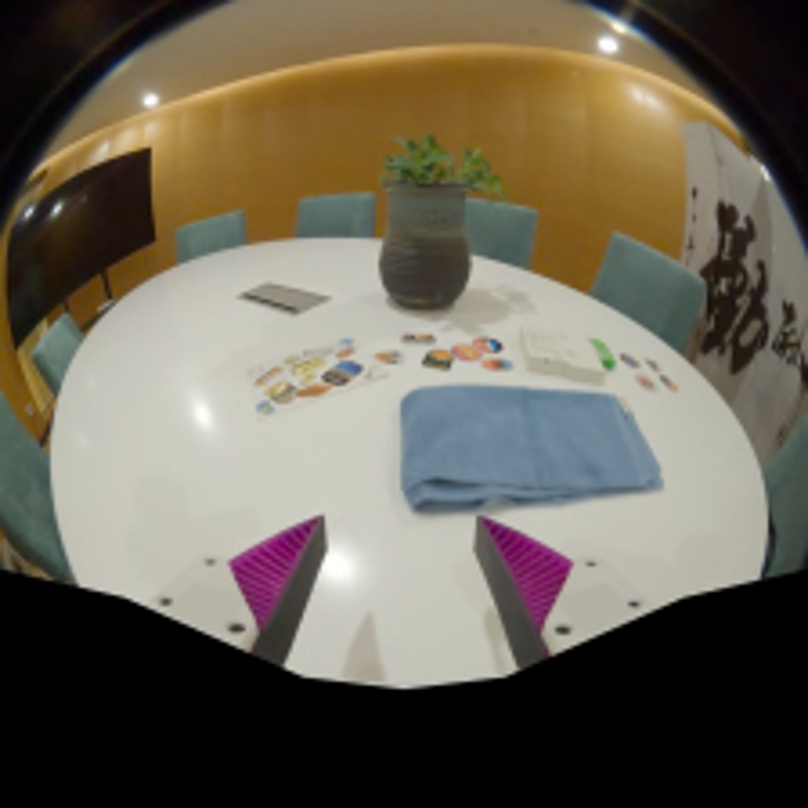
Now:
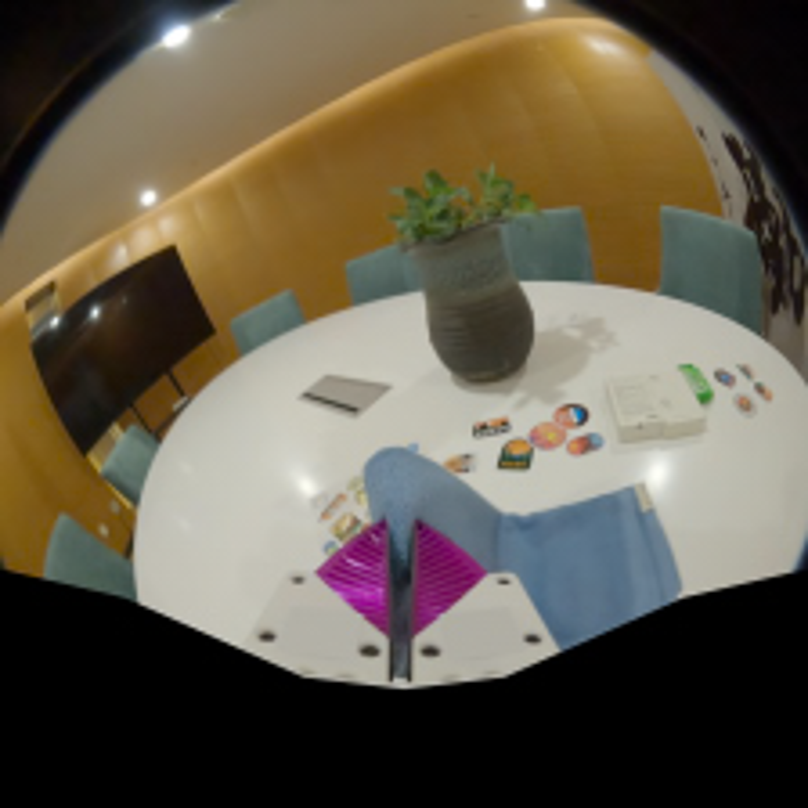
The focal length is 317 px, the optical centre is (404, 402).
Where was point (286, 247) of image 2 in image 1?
[247, 173]
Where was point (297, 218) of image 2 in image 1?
[268, 149]
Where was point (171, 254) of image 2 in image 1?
[144, 156]
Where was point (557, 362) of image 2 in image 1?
[481, 310]
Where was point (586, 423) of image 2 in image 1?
[499, 352]
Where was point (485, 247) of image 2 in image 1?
[452, 200]
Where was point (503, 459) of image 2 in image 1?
[426, 360]
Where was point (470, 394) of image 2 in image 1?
[401, 315]
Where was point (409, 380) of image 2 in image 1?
[347, 297]
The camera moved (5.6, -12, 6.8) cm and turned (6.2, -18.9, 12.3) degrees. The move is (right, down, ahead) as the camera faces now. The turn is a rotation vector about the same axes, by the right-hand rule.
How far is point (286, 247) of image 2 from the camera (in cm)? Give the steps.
Match in image 1: (247, 173)
Lens distortion: too large to triangulate
Estimated depth ≈ 292.4 cm
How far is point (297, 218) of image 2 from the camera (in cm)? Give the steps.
Match in image 1: (268, 149)
Lens distortion: too large to triangulate
Estimated depth ≈ 277.2 cm
